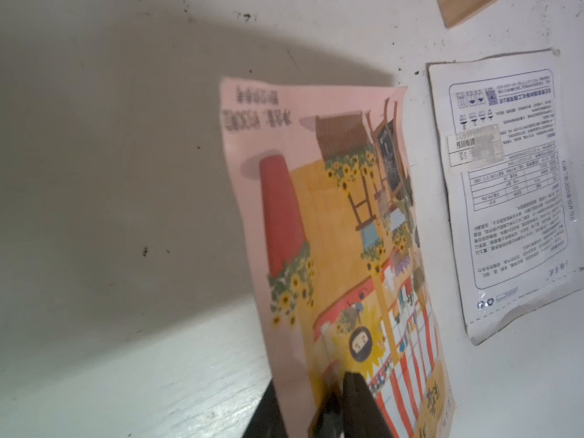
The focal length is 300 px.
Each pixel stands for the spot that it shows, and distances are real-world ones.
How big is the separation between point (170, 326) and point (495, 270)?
0.577 ft

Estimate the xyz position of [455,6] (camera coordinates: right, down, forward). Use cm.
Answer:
(8.1, -9.8, 14.0)

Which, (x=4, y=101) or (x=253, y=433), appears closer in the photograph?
(x=253, y=433)

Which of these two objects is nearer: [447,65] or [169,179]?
[169,179]

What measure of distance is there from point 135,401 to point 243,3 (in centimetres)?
15.1

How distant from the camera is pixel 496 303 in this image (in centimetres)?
17.2

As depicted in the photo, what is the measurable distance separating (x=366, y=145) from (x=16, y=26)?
0.415ft

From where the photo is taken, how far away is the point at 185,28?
0.116 meters

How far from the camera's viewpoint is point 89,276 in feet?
0.374

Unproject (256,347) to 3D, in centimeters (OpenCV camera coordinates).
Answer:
(-1.5, 5.3, 13.3)

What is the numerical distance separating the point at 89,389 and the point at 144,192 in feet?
0.230

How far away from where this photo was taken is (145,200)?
11.7 centimetres

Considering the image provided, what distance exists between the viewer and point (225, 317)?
0.422 feet

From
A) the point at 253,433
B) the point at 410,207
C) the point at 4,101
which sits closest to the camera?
the point at 253,433

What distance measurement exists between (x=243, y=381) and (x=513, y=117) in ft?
0.651

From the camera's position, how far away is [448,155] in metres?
0.155

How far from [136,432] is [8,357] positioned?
0.050 meters

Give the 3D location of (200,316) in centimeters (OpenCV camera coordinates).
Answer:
(-3.6, 3.7, 12.6)

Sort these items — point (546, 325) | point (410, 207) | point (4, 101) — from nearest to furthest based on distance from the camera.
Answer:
point (4, 101) < point (410, 207) < point (546, 325)

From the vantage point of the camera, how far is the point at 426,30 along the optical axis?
0.479ft

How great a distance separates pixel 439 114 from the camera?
150 mm

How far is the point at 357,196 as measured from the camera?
120 mm
